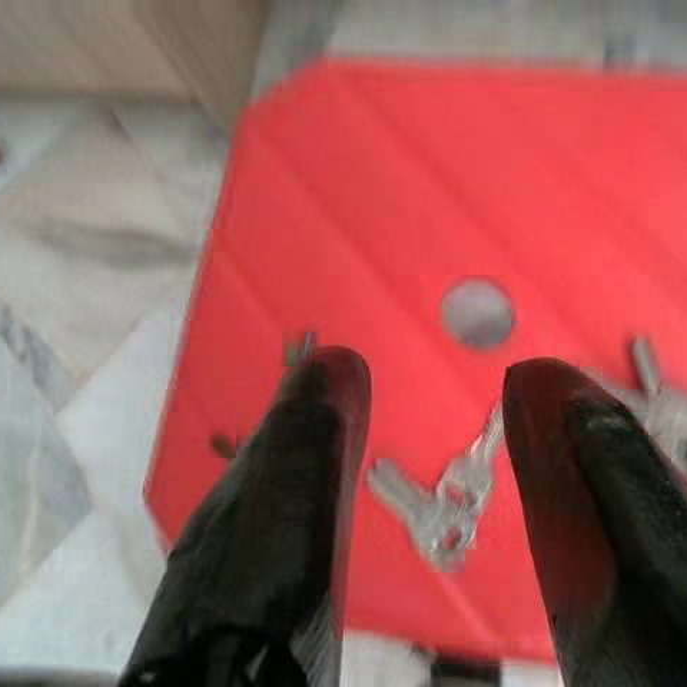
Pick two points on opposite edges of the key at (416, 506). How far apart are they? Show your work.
Actual size ~ 4.7 cm
Edge pixels: (375, 465), (463, 553)
Size in pixels = sqrt((463 - 375)**2 + (553 - 465)**2) = 124 px
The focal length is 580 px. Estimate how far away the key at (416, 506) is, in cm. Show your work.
Distance from the camera = focal length * actual size / size in pixels = 580 * 4.7 / 124 = 22.0 cm
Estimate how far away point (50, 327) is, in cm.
78.8
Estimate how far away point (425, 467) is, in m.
0.23
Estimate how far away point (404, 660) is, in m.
0.62
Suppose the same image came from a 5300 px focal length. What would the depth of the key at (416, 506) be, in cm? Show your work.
Distance from the camera = focal length * actual size / size in pixels = 5300 * 4.7 / 124 = 200.9 cm
